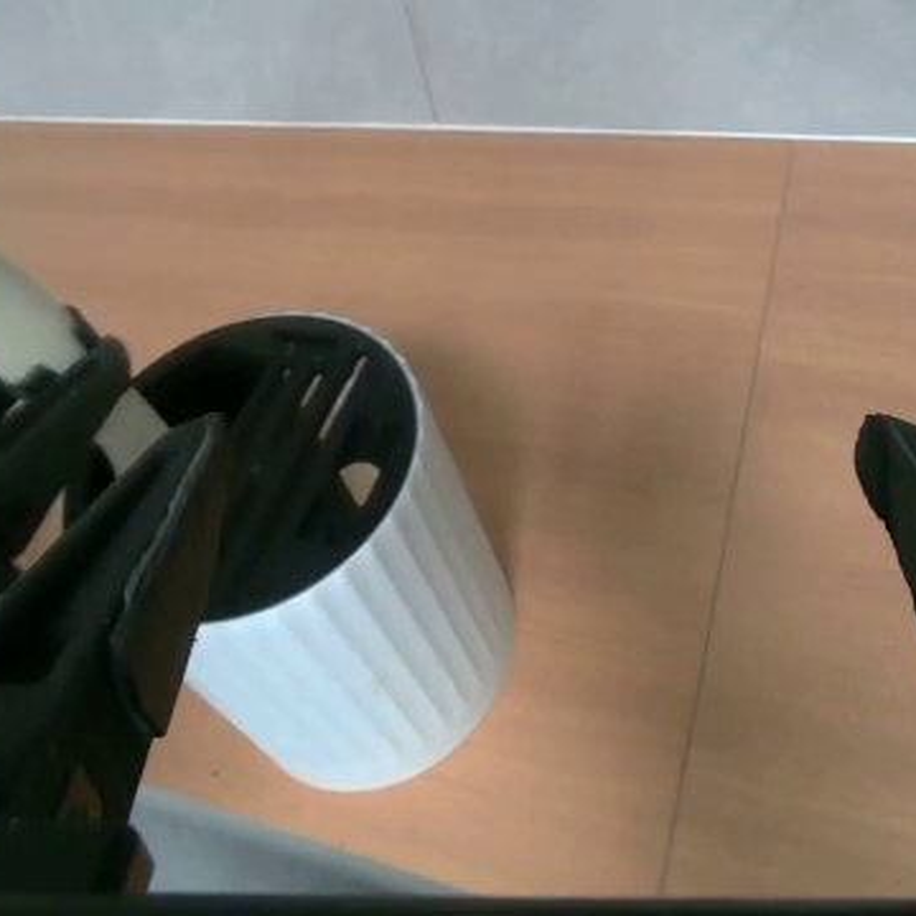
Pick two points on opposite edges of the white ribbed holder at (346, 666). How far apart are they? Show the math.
Physical size ≈ 14.8 cm
Endpoints: (271, 756), (474, 514)
Size in pixels = sqrt((474 - 271)^2 + (756 - 514)^2) = 316 px
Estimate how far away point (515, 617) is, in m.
0.48
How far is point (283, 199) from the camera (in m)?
0.80
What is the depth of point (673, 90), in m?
0.66
